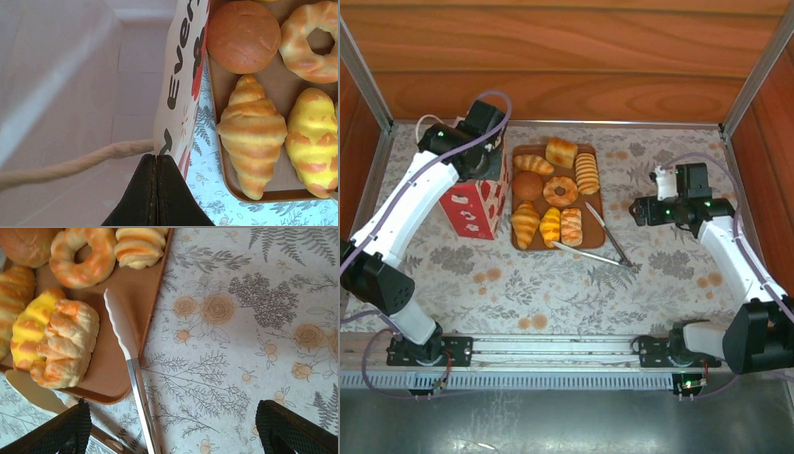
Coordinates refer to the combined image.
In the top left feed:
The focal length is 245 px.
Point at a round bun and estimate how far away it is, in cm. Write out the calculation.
Pixel: (243, 36)
Edge pixels: (243, 0), (243, 73)
Apparent size = 73 − 0 = 73 px
Physical size ≈ 9.3 cm
Distance = focal length × physical size ÷ apparent size = 245 × 9.3 ÷ 73 = 31.2 cm
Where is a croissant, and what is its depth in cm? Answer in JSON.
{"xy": [251, 132], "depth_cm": 27.9}
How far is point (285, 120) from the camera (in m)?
0.315
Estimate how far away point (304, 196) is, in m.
0.303
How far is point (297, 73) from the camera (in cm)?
31.0
